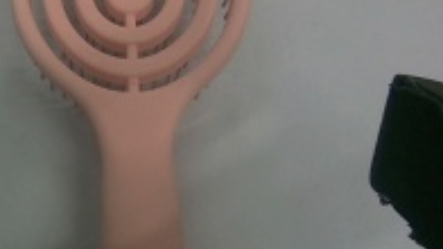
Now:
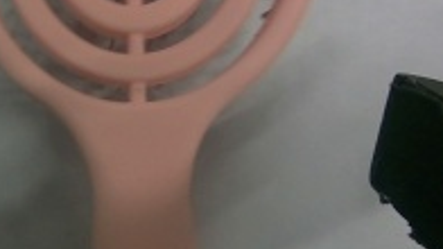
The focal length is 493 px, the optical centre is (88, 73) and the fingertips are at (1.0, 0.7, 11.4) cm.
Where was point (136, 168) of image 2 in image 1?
[132, 139]
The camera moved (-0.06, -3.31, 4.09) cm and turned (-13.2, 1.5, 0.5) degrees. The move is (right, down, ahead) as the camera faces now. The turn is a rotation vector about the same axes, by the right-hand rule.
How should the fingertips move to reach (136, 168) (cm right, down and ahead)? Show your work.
In image 1: (132, 139)
Lens distortion: small
Without the rotation = (132, 139) rotated by (13.2, -1.5, -0.5) degrees = (119, 25)
Shift in y = 25 - 168 = -143 px
Pixels from centre = 25 - 73 = -48 px
Depth = (focal length × move down - pixels from centre × move ahead) / shift = (493 × (-3.31) - (-48) × 4.09) / (-143) = (-1631.83 - (-196.32)) / (-143) = -1435.51 / (-143) = 10.0 cm
Right of the camera = (x - centre x) × depth / focal length = (136 - 88) × 10.0 / 493 = 1.0 cm
Down from the camera = (y - centre y) × depth / focal length = (168 - 73) × 10.0 / 493 = 1.9 cm
Offset = (right, down, depth) - fingertips = (1.0, 1.9, 10.0) - (1.0, 0.7, 11.4) = (0.0, 1.2, -1.4) cm
Is that point where the fingertips would close? yes
